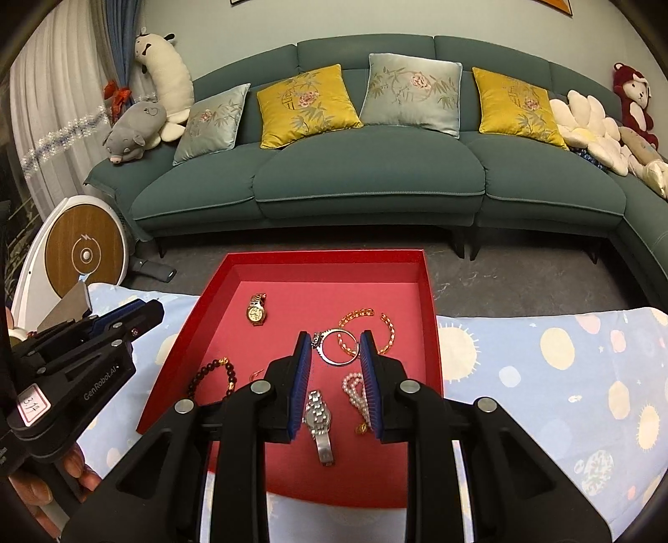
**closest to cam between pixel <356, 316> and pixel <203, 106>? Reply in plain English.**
I'd say pixel <356, 316>.

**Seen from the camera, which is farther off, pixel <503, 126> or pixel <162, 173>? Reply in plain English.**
I think pixel <162, 173>.

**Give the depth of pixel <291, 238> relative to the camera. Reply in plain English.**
It's roughly 1107 mm from the lens.

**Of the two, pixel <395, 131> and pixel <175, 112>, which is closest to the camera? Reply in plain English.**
Pixel <395, 131> is closest.

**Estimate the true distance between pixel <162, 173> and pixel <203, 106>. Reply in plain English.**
Best guess: 413 mm.

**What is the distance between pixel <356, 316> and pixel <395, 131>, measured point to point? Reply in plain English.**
Around 810 mm, point to point.

